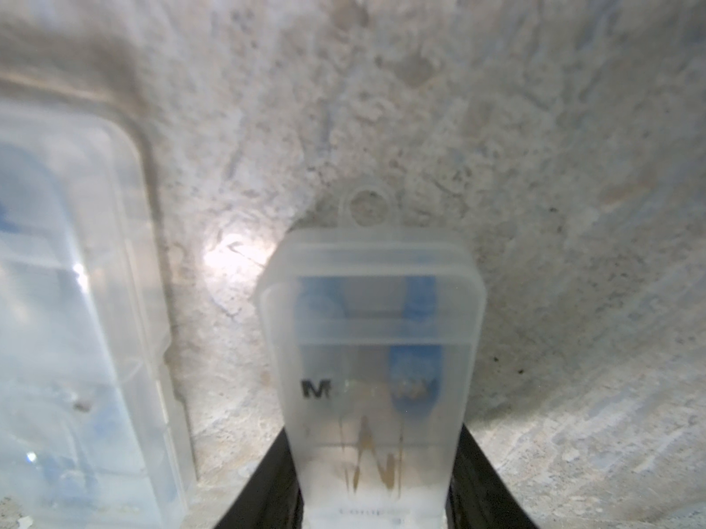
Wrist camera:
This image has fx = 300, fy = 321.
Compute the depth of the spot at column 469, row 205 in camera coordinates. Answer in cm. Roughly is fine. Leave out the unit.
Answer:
6
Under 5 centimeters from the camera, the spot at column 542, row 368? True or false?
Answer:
false
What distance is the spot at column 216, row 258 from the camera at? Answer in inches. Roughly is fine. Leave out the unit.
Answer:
3
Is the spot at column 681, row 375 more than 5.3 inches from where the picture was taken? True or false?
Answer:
false
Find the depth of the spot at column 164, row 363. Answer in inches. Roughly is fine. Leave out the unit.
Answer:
3
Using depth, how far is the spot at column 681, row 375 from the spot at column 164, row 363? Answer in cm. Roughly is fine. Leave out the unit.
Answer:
15
